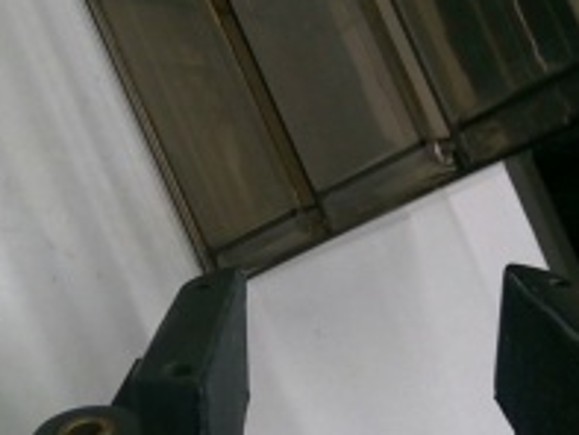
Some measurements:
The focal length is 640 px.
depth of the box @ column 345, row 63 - 132mm
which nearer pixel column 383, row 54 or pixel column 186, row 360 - pixel column 186, row 360
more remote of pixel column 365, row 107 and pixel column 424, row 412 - pixel column 424, row 412
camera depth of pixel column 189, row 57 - 152mm
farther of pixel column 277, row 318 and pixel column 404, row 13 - pixel column 277, row 318
